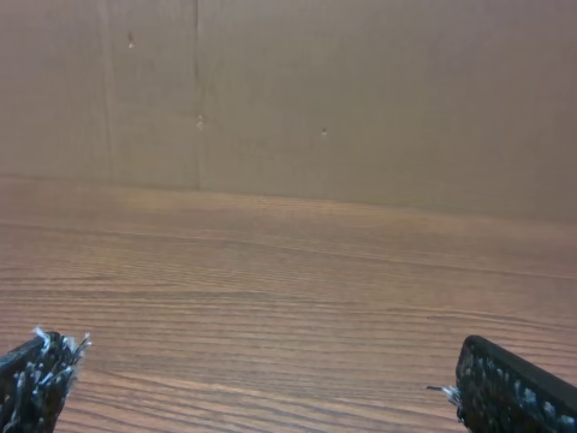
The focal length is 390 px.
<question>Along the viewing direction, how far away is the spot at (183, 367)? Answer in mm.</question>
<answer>314 mm.</answer>
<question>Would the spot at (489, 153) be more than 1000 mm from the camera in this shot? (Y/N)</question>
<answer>N.</answer>
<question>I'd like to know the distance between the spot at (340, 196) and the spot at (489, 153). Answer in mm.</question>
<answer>223 mm.</answer>
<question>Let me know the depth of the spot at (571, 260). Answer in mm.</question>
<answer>506 mm.</answer>
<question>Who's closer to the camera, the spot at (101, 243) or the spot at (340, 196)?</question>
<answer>The spot at (101, 243).</answer>
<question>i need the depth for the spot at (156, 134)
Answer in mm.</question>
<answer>604 mm.</answer>
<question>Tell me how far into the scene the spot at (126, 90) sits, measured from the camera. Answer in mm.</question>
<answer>579 mm.</answer>
